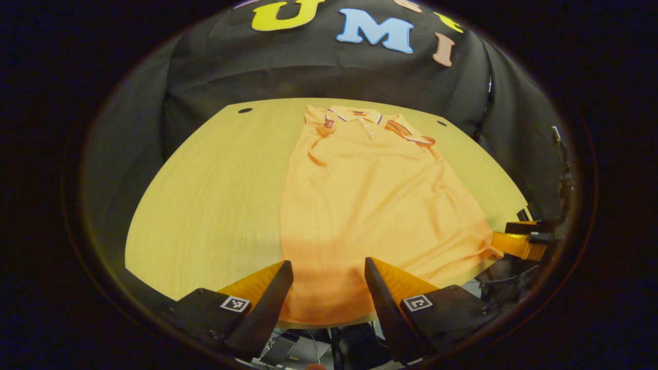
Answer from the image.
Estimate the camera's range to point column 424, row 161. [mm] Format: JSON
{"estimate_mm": 332}
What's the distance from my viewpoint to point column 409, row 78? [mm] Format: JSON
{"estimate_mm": 564}
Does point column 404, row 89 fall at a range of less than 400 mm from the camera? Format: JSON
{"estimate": false}
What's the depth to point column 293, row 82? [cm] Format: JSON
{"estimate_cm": 59.9}
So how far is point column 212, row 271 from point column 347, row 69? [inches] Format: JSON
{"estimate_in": 34.7}
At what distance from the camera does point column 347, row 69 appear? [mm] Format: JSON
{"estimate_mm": 556}
